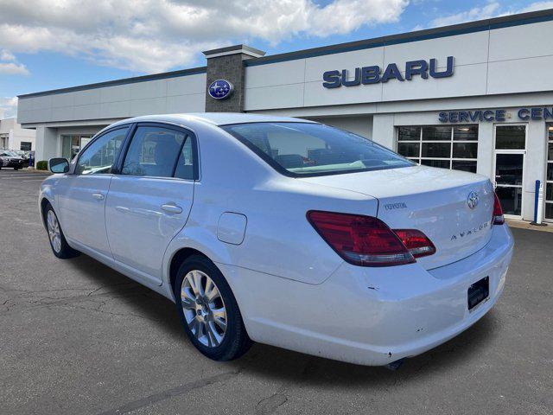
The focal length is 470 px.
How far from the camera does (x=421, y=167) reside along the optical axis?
3346 millimetres

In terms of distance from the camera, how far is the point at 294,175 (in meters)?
2.70

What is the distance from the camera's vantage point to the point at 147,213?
3.40 m

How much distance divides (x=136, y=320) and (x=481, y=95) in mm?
11944

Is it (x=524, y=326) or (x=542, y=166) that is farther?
(x=542, y=166)

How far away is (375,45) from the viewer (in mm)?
14875

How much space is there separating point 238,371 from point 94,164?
2.70m

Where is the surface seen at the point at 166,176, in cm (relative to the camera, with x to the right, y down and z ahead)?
(-81, -22, 341)

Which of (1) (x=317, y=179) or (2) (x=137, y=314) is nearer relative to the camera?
(1) (x=317, y=179)

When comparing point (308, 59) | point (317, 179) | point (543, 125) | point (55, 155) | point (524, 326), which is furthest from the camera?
point (55, 155)

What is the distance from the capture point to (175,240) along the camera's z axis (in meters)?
3.09

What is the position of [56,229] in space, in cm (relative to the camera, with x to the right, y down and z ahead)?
(-257, 26, 545)

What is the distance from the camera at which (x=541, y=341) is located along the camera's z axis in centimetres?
337

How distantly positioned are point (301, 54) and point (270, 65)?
5.13 ft

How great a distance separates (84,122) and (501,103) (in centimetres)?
2369

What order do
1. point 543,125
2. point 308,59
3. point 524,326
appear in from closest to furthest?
1. point 524,326
2. point 543,125
3. point 308,59

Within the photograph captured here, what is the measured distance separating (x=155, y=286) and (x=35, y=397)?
114 cm

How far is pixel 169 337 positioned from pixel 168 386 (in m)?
0.73

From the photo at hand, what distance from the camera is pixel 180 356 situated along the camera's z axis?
3.06 meters

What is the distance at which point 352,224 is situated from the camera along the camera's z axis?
2.27 meters

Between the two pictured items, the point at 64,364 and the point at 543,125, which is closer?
the point at 64,364

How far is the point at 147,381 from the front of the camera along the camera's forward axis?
2.72 m

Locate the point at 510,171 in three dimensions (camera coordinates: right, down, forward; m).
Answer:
(6.39, -0.98, 12.73)
